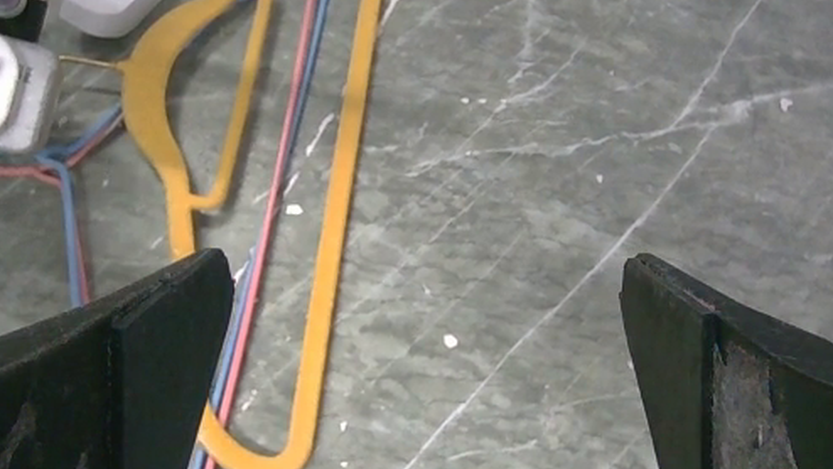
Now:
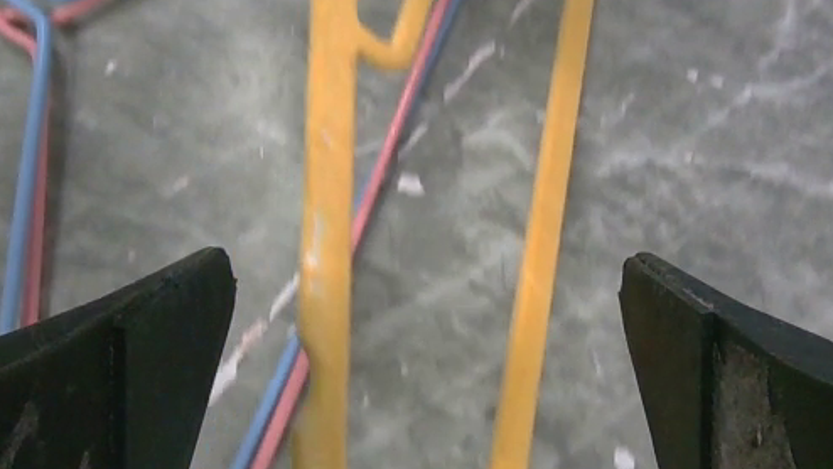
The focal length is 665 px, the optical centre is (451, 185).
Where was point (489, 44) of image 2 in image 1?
[330, 114]
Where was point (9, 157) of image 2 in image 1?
[59, 247]
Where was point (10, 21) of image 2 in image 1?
[43, 172]
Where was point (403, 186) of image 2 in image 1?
[290, 211]
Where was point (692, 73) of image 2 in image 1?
[464, 99]
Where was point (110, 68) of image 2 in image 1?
[105, 183]
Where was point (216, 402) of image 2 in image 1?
hidden
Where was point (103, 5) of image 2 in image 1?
[94, 149]
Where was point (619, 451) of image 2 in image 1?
[446, 335]
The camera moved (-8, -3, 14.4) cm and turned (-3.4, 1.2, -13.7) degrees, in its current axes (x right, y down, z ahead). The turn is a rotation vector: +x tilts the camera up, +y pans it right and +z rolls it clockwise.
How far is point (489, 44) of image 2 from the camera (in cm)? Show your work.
Match in image 1: (330, 114)
Lens distortion: small
With the camera's turn undone = (330, 114) rotated by (3.4, -1.2, 13.7) degrees = (340, 45)
Disparity in x = 340 - 489 = -149 px
Pixels from centre = 340 - 451 = -111 px
Depth = (focal length * move right - pixels from centre * move ahead) / disparity = (665 * (-8) - (-111) * 14.4) / (-149) = (-5320 - (-1598.4)) / (-149) = -3721.6 / (-149) = 25.0 cm
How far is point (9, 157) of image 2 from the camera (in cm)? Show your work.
Match in image 1: (59, 247)
Lens distortion: small
With the camera's turn undone = (59, 247) rotated by (3.4, -1.2, 13.7) degrees = (41, 111)
Disparity in y = 111 - 157 = -46 px
Pixels from centre = 111 - 185 = -74 px
Depth = (focal length * move down - pixels from centre * move ahead) / disparity = (665 * (-3) - (-74) * 14.4) / (-46) = (-1995 - (-1065.6)) / (-46) = -929.4 / (-46) = 20.2 cm
